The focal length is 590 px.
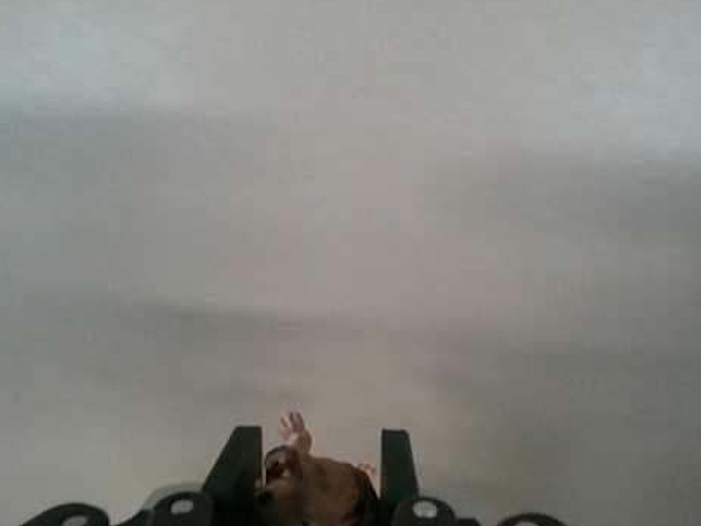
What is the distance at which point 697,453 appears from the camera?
0.263 meters

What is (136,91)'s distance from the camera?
24.8 cm

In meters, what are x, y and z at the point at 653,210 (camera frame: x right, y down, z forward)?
(0.125, -0.022, 0.242)

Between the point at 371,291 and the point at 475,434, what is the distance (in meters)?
0.083

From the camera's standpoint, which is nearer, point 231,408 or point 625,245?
point 625,245

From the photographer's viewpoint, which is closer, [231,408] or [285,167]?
[285,167]

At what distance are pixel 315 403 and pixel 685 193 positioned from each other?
0.601 ft

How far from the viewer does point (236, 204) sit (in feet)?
0.837

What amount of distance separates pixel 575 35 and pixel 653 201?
0.075 metres

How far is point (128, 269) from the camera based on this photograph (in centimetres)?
26.6

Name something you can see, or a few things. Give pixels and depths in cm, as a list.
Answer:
- tiny reddish-brown lion statue (307, 522): 12.7 cm

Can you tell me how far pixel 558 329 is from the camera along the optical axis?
10.08 inches

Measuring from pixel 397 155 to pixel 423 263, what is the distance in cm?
4.7

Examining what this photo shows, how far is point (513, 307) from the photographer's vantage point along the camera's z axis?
0.256 meters

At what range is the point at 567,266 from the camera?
25.0cm

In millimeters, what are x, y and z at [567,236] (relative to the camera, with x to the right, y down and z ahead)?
(92, -11, 247)

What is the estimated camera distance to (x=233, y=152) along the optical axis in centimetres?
25.0
